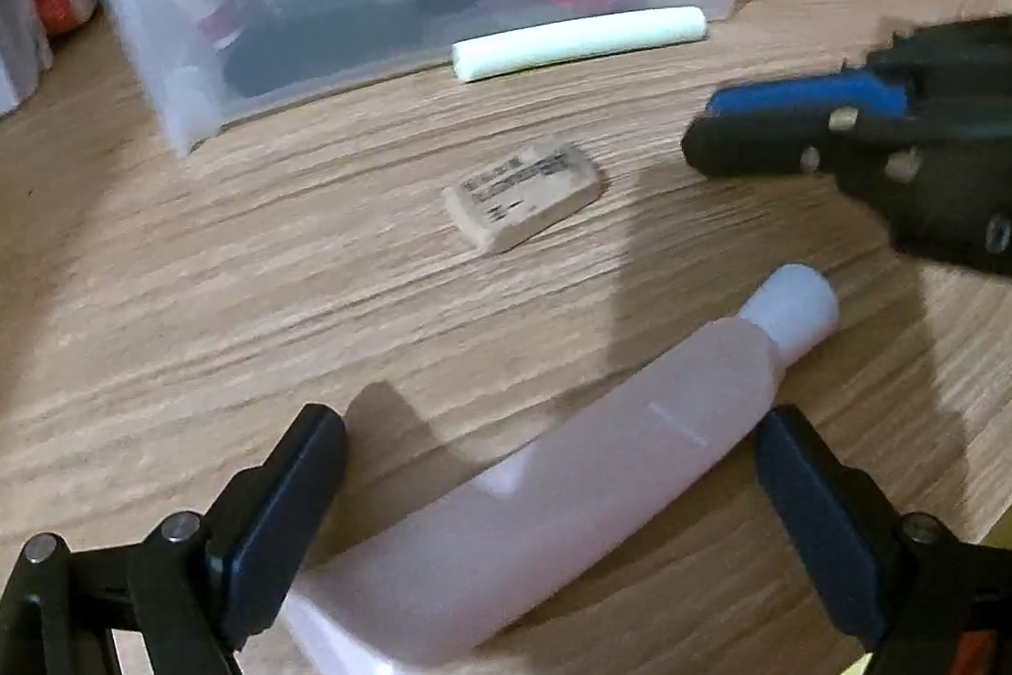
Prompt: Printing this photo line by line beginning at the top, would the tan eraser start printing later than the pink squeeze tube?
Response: no

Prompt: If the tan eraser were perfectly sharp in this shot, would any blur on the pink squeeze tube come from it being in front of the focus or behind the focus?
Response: in front of the focus

